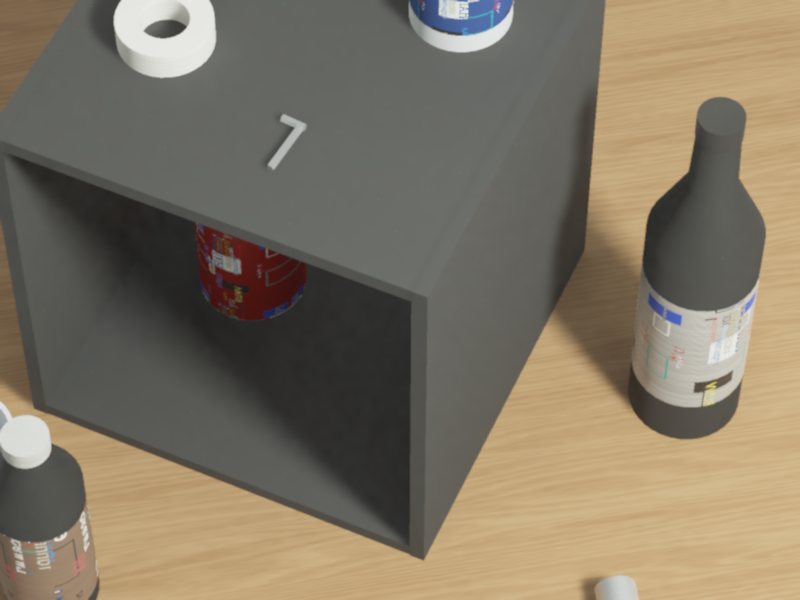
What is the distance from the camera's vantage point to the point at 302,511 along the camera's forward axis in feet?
6.688

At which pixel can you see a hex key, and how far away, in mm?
(288, 141), 1836 mm

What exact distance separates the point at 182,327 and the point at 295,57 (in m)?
0.300

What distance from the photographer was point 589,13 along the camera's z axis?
1917 millimetres

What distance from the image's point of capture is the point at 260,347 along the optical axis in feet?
6.905

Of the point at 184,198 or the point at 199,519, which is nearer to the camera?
the point at 184,198

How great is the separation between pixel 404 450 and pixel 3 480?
0.996 feet

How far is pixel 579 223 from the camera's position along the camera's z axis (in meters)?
2.116

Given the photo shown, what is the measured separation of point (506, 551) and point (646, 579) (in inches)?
3.69

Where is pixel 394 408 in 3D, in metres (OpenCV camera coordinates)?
(-0.004, 0.073, 2.076)

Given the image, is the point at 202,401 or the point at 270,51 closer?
the point at 270,51

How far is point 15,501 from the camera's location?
6.164 ft

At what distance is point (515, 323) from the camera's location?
2.031 metres

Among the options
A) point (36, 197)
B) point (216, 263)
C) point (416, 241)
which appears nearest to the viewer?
point (416, 241)

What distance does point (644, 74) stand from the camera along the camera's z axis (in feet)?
7.411

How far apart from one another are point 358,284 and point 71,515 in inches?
12.93

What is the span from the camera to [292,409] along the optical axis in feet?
6.809

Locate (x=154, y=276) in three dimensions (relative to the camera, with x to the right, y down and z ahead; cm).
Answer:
(-17.1, -1.6, 213.9)
